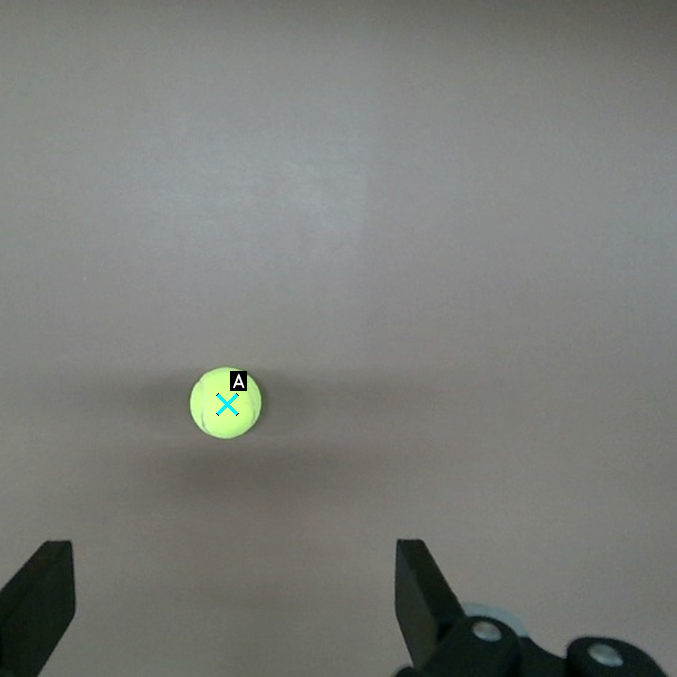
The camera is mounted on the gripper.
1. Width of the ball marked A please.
Approx. 6.5cm.
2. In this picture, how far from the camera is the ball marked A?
Approx. 47.5cm.
